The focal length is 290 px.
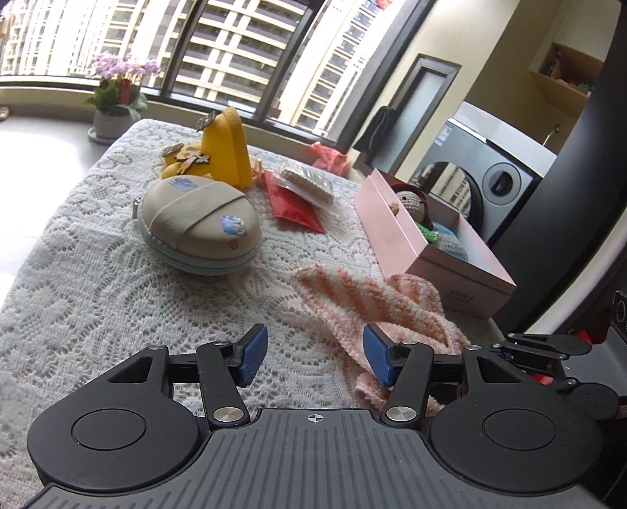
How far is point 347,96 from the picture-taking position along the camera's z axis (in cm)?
193.8

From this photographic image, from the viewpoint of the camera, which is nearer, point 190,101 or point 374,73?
point 190,101

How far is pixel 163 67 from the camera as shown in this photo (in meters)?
1.397

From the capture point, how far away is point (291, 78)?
1.724 metres

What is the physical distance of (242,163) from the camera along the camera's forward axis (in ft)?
0.913

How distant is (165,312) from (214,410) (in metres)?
0.127

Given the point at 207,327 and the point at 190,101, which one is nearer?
the point at 207,327

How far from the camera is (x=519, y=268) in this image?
91.9 cm

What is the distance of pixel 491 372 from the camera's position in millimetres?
74

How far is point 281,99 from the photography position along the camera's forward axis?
1.818m

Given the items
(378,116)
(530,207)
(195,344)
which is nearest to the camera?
(195,344)

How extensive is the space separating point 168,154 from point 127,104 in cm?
141.6

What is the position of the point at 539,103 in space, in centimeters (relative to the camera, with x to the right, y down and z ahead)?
(145.3, -99.2, 127.4)

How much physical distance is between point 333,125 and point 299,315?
83.84 inches

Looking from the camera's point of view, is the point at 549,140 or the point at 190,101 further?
the point at 190,101

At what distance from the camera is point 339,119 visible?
2.050m

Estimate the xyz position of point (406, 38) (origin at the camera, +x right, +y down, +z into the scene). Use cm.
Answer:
(66.8, -157.4, 160.0)

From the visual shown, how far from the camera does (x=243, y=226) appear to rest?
0.214 meters

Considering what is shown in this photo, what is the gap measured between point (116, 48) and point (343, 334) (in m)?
2.128

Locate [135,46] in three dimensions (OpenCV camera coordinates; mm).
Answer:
(-1131, -1341, 1226)

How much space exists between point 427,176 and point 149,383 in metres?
1.452

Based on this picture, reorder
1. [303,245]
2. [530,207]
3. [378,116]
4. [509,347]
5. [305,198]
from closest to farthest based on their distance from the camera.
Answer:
[509,347], [303,245], [305,198], [530,207], [378,116]

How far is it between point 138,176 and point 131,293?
0.156 meters
